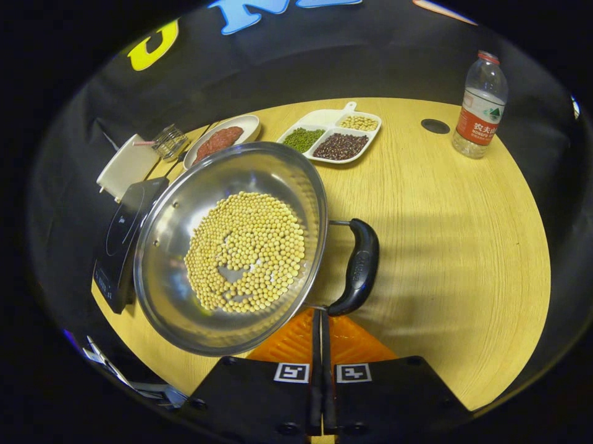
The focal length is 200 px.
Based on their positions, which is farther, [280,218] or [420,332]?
[280,218]

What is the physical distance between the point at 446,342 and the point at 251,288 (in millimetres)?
219

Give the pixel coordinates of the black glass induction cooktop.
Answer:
(119, 231)

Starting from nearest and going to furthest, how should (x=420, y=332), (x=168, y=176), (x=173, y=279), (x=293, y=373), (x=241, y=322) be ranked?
(x=293, y=373)
(x=420, y=332)
(x=241, y=322)
(x=173, y=279)
(x=168, y=176)

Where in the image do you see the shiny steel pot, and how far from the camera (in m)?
(172, 246), 0.264 m

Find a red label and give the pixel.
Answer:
[475,128]

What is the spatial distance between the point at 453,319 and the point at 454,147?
0.934 ft

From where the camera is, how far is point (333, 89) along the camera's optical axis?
393mm

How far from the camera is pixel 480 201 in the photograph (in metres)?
0.171

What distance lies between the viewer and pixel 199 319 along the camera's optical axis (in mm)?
194

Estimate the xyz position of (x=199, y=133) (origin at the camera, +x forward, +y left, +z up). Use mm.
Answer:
(573, 348, 348)

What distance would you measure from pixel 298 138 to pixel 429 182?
23.4cm

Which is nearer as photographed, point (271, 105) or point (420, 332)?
point (420, 332)

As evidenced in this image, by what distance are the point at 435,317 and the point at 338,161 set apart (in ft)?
0.792

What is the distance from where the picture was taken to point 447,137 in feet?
0.783

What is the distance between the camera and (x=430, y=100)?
31.6 cm

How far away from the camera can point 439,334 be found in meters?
0.123

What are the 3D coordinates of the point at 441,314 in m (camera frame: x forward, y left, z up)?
(0.133, -0.137, -0.103)

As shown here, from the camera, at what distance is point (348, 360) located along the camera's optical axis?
2.77 inches

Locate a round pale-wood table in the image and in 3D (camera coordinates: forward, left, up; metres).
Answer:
[468, 246], at (0.154, -0.186, -0.030)

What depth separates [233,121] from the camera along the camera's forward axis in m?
0.447
